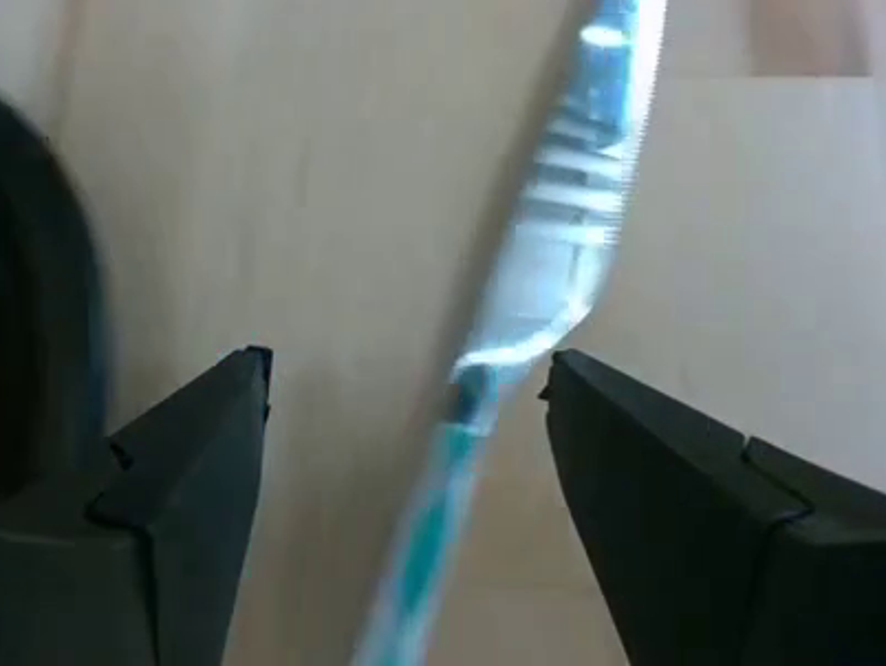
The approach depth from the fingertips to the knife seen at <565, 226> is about 3.3 centimetres.
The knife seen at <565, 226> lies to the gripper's right.
